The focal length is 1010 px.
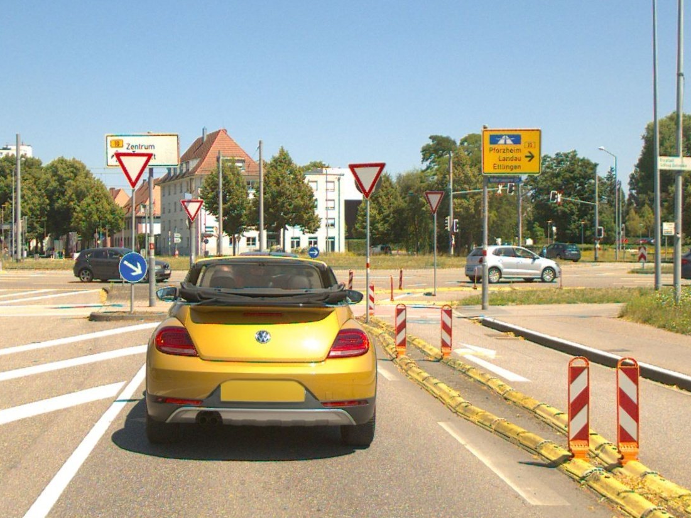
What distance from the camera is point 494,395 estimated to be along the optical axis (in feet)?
36.0

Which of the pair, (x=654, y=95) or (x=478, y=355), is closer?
(x=478, y=355)

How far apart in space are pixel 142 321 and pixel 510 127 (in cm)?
1095

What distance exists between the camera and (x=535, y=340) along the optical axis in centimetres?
1814

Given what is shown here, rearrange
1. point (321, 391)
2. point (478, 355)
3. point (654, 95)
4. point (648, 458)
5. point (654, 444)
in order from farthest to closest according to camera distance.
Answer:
1. point (654, 95)
2. point (478, 355)
3. point (654, 444)
4. point (648, 458)
5. point (321, 391)

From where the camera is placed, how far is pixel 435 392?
11097 mm

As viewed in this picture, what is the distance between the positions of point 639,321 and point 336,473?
13.9m

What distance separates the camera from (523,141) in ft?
85.4

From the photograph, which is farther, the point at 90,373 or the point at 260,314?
the point at 90,373

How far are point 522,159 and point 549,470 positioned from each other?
1937 centimetres

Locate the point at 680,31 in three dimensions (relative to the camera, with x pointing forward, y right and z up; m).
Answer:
(21.28, 6.84, 4.47)

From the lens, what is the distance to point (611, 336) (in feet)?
55.2

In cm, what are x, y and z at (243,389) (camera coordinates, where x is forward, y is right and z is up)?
(716, -73, -88)

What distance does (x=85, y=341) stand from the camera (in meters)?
16.4

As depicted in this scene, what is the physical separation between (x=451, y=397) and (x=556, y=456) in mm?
2803

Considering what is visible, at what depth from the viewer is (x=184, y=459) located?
723cm

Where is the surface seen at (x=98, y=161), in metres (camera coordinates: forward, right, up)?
(24.68, -6.09, 2.29)

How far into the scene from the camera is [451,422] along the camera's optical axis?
9.20 meters

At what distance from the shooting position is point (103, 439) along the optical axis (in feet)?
26.4

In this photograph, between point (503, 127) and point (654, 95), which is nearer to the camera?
point (503, 127)

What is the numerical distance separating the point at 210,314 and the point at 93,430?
1.73m

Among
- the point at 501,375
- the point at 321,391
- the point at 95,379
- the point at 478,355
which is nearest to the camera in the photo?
the point at 321,391

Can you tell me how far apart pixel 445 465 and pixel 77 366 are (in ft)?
22.9
